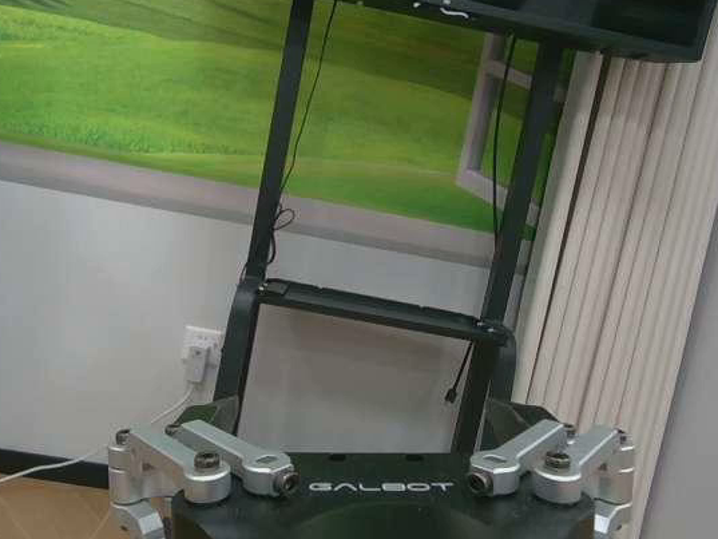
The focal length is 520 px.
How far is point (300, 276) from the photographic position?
1.226 meters

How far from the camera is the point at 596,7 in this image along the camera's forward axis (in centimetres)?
97.3

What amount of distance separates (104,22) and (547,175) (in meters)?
1.038

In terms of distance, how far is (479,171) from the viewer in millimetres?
1245

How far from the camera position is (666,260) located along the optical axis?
1161 millimetres

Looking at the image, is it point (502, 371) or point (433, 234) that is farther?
point (433, 234)

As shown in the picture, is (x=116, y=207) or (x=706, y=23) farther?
(x=116, y=207)

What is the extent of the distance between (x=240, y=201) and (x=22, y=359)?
2.073 ft

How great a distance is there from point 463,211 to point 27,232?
1001mm

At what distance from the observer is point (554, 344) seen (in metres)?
1.152

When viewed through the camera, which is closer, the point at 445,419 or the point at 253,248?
the point at 253,248

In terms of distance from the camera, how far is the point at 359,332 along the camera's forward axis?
4.102 ft

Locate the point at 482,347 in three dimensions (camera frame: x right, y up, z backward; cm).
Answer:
(26.8, -17.1, -115.1)

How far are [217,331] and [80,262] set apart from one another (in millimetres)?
347

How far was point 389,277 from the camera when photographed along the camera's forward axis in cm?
124.8

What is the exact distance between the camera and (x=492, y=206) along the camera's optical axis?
1.257 m

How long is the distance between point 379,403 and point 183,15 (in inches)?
39.08

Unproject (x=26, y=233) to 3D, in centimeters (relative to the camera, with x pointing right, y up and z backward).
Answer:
(-75.4, 8.2, -115.0)

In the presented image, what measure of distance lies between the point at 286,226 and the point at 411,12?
0.512m

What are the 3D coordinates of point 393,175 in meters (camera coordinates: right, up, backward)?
(0.079, 0.215, -1.224)

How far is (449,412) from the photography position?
1.294 m
